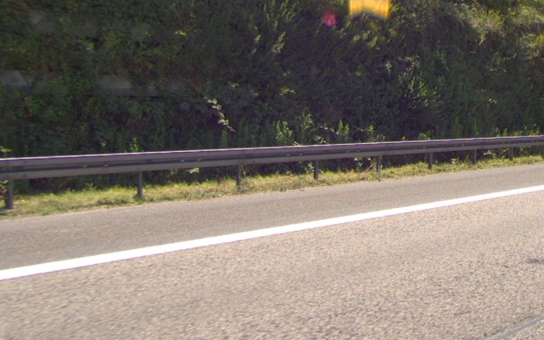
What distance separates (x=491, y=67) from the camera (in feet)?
66.6

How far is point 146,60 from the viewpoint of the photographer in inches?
505

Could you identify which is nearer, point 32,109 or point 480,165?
point 32,109

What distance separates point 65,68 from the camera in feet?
37.9

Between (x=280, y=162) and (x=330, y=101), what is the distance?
9.87 feet

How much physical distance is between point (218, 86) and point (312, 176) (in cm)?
340

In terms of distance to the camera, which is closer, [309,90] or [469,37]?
[309,90]

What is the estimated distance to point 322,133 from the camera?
14.1 metres

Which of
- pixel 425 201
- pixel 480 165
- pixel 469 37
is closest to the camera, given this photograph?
pixel 425 201

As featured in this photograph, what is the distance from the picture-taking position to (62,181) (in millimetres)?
11030

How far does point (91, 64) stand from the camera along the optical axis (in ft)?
39.3

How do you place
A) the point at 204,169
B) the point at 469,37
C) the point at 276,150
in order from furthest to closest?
1. the point at 469,37
2. the point at 204,169
3. the point at 276,150

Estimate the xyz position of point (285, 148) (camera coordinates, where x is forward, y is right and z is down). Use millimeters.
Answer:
(11307, 291, -417)

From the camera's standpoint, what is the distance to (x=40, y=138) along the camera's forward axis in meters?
11.5

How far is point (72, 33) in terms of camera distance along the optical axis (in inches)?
482

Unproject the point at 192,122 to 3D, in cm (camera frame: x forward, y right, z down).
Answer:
(1333, -183, -110)

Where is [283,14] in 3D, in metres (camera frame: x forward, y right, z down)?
(14.77, 0.31, -4.04)

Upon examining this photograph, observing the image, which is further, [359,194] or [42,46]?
[42,46]

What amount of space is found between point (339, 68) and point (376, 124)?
1964 mm

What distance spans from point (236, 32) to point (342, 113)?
388cm

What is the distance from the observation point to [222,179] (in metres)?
12.3

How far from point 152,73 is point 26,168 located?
16.2 ft

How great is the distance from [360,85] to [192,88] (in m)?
5.41
